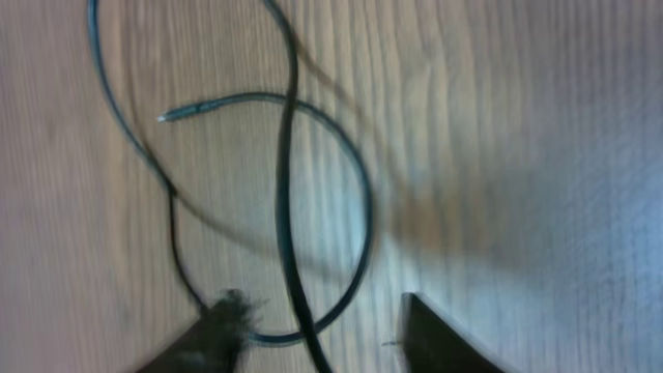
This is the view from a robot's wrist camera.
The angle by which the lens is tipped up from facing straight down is 21 degrees.
